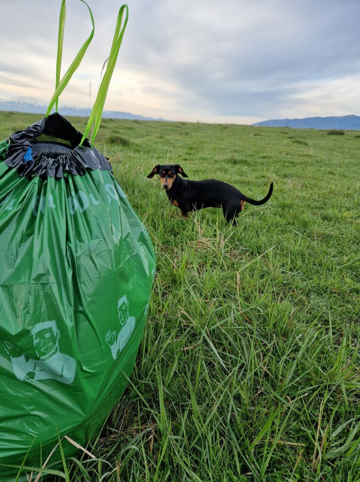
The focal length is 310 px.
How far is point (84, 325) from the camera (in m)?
0.467
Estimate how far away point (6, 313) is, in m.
0.434
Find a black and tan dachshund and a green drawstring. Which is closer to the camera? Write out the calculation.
Black and tan dachshund: pixel (202, 193), depth ≈ 132.5 cm
Green drawstring: pixel (106, 77), depth ≈ 48.9 cm
Comparison: 48.9 < 132.5
Answer: green drawstring
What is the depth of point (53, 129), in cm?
56.0
